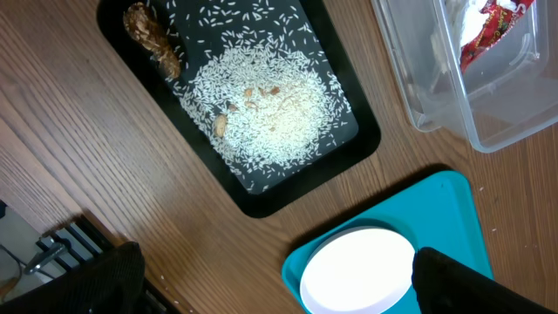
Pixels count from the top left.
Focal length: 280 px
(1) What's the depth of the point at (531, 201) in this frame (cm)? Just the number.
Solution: 46.1
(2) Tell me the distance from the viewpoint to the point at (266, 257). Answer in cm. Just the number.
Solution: 41.5
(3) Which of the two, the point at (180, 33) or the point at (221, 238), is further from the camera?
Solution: point at (221, 238)
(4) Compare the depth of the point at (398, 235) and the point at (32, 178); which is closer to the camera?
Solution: point at (32, 178)
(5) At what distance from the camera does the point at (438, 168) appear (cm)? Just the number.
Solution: 40.5
